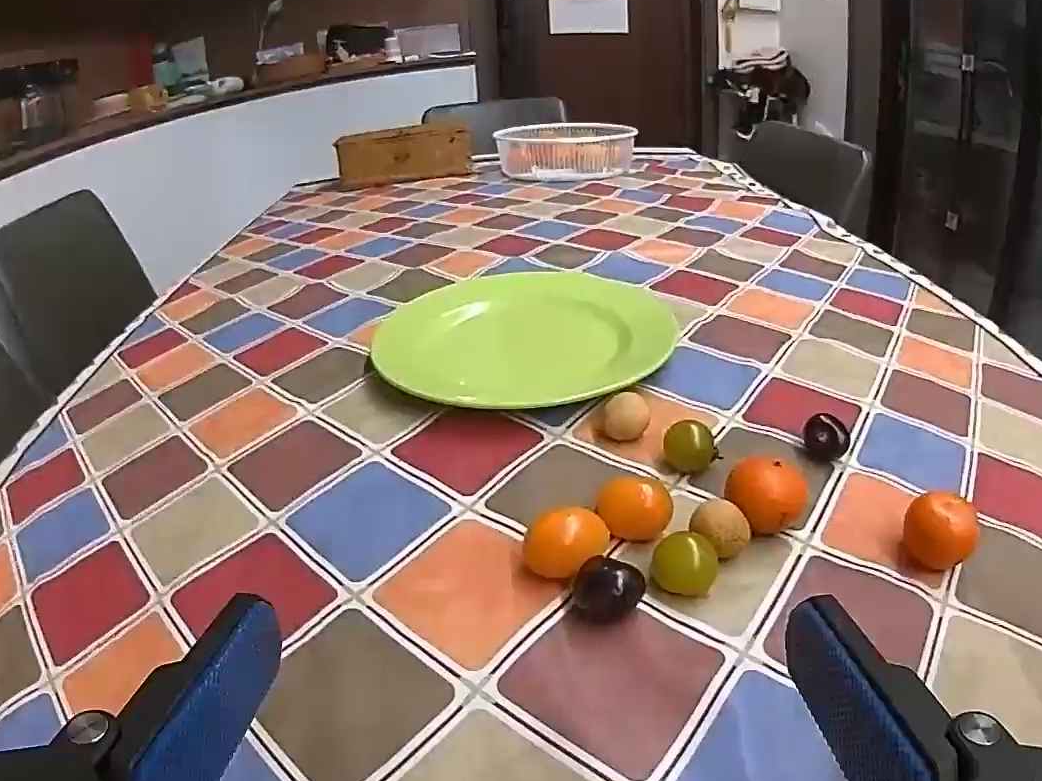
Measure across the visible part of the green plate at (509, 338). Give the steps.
Real size ~ 21.6 cm
Edge pixels: (371, 347), (677, 334)
Size in the image = sqrt((677 - 371)**2 + (347 - 334)**2) = 306 px
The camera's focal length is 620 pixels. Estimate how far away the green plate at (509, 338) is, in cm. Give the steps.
Distance from the camera = focal length * real size / size in the image = 620 * 21.6 / 306 = 43.8 cm
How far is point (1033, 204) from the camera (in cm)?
105.9
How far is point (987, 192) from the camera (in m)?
1.28
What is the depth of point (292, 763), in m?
0.19
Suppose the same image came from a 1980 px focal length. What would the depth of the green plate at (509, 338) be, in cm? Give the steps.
Distance from the camera = focal length * real size / size in the image = 1980 * 21.6 / 306 = 139.8 cm
